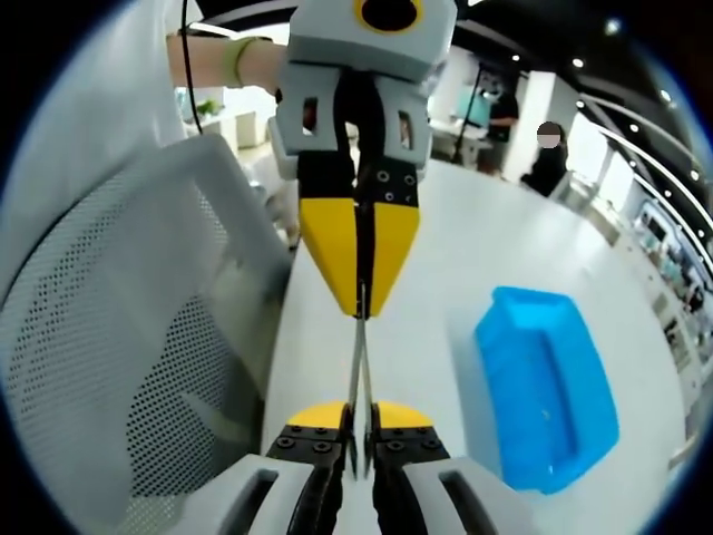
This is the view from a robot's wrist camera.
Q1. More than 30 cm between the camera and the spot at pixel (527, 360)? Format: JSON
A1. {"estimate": false}

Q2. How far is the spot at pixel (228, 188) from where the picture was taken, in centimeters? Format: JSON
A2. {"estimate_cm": 17.1}

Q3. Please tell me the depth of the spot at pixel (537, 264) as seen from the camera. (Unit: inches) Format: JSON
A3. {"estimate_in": 12.2}

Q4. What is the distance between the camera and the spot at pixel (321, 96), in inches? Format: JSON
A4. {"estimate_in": 3.3}

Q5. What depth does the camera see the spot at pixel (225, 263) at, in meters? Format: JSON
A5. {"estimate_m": 0.175}

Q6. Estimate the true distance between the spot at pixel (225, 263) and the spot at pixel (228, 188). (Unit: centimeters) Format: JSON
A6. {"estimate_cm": 6.6}

